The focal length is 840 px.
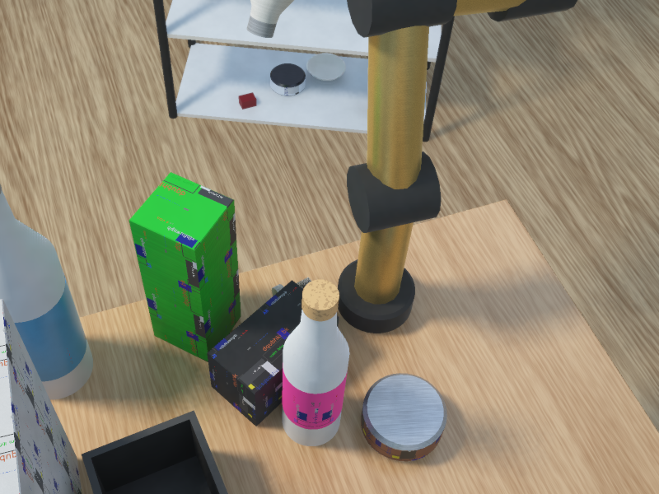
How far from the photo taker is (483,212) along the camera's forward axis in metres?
1.050

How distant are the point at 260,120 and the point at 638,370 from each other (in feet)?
3.243

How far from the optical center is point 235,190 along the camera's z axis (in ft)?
6.071

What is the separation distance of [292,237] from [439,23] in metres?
1.121

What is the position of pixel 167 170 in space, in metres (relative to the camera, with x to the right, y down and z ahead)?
(-0.360, -0.169, 1.875)

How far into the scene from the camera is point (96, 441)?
0.843m

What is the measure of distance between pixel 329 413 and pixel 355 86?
1.373 metres

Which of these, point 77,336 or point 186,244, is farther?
point 77,336

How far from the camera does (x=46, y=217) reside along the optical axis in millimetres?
1778

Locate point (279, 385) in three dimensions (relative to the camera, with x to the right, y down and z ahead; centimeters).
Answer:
(-5.0, 13.9, 84.3)

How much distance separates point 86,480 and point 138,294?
34.58 inches

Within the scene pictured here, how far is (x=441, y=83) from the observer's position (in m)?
2.094

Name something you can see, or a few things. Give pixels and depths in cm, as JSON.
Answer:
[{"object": "can", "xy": [403, 417], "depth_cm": 83.8}, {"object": "bottle", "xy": [315, 369], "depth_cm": 73.3}]

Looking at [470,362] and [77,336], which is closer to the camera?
[77,336]

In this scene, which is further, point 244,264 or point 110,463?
point 244,264

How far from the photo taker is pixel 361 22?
0.675 meters

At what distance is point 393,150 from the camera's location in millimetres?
746

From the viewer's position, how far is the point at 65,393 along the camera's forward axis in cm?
86.6
